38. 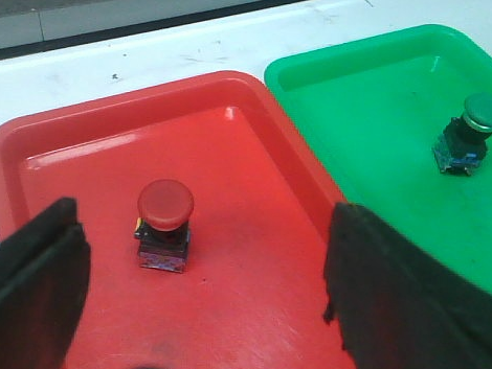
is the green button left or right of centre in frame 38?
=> right
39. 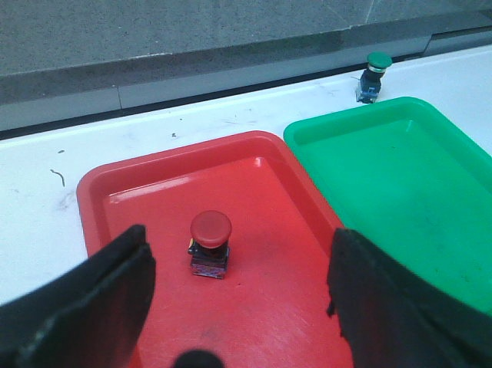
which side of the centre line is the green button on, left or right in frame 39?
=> right
